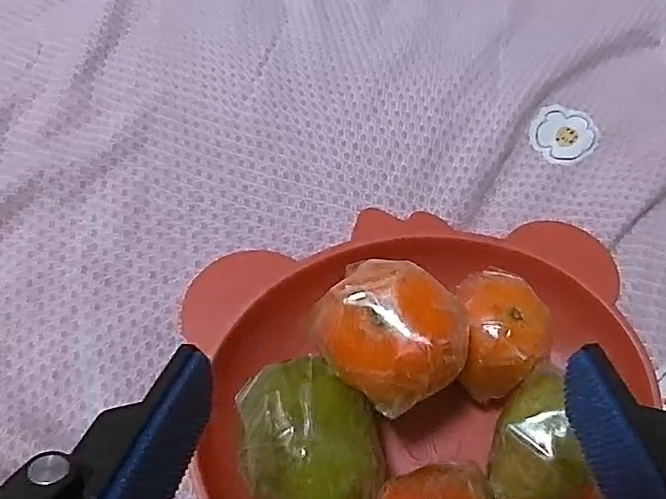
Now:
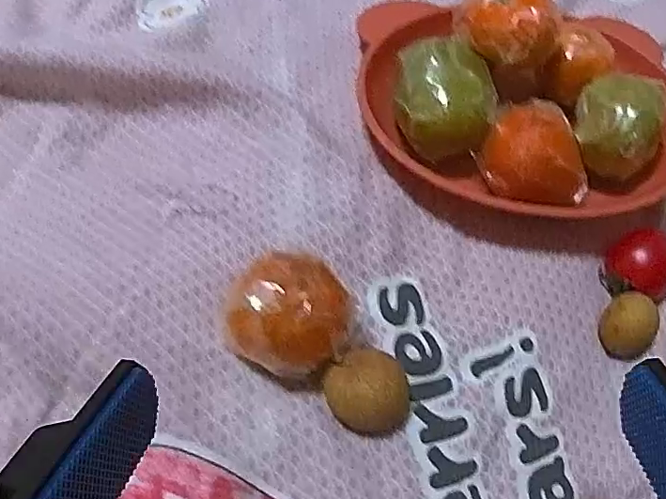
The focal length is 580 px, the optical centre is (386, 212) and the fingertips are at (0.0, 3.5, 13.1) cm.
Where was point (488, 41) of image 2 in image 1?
[359, 386]
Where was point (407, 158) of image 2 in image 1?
out of view
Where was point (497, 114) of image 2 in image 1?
[379, 490]
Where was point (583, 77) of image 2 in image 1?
[503, 383]
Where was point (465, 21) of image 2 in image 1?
[323, 350]
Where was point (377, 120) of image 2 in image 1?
[222, 498]
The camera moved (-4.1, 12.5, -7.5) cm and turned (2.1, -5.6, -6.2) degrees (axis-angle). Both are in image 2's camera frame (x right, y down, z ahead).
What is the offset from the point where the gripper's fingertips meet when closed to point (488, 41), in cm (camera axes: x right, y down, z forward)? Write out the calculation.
In image 1: (359, 386)
Lens distortion: small
With the camera's turn undone = (359, 386) rotated by (-2.1, 5.6, 6.2) degrees = (396, 408)
Disparity in y = 408 − 41 = 367 px
Pixels from centre = 408 − 212 = 196 px
Depth = (focal length × move down − pixels from centre × move ahead) / disparity = (580 × 12.5 − 196 × (-7.5)) / 367 = (7250 − (-1470)) / 367 = 8720 / 367 = 23.8 cm
Right of the camera ≈ 4.4 cm
Down from the camera ≈ -7.3 cm
Offset = (right, down, depth) − fingertips = (4.4, -7.3, 23.8) − (0.0, 3.5, 13.1) = (4.4, -10.8, 10.7) cm
Would the fingertips close on that exact spot? no
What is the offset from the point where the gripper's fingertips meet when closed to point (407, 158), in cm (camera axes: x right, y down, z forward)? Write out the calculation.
In image 1: out of view, so can't triangulate
Depth by eye ≈ 21.3 cm
Right of the camera = (x − centre x) × depth / focal length = (407 − 386) × 21.3 / 580 = 0.8 cm
Down from the camera = (y − centre y) × depth / focal length = (158 − 212) × 21.3 / 580 = -2.0 cm
Offset = (right, down, depth) − fingertips = (0.8, -2.0, 21.3) − (0.0, 3.5, 13.1) = (0.8, -5.5, 8.2) cm
Would the fingertips close on that exact spot? no
